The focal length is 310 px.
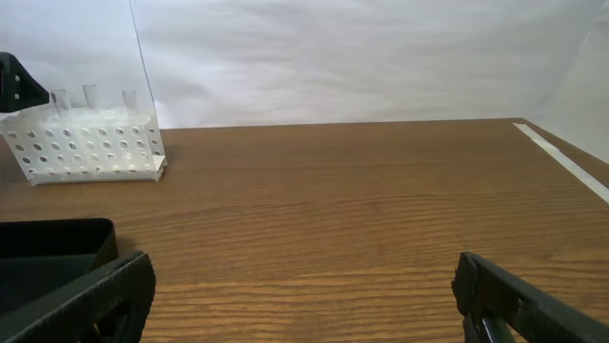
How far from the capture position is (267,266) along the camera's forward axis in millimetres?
320

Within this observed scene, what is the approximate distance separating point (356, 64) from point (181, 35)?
310 millimetres

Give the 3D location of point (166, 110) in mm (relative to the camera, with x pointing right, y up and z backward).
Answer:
(-262, 120, -585)

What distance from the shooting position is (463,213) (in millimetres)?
397

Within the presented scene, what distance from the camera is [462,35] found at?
1.842 feet

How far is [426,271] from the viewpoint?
317 mm

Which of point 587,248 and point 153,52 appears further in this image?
point 153,52

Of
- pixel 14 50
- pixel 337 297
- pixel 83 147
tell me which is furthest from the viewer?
pixel 14 50

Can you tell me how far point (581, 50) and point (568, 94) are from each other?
8.2 cm

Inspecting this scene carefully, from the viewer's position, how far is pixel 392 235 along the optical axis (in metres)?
0.361

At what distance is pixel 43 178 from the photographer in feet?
1.439

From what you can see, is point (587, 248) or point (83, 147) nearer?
point (587, 248)

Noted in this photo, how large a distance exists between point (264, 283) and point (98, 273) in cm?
23.5

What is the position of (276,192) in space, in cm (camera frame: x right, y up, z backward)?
(-3.9, -2.5, -42.9)

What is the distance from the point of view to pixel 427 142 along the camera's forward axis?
567 mm

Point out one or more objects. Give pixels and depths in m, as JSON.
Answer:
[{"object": "wall", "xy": [382, 57], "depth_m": 0.569}, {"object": "test tubes", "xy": [89, 95], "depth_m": 0.550}, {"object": "rack", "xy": [90, 148], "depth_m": 0.423}]

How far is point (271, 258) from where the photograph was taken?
32.8 centimetres

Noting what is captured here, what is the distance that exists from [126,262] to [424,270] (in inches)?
11.73
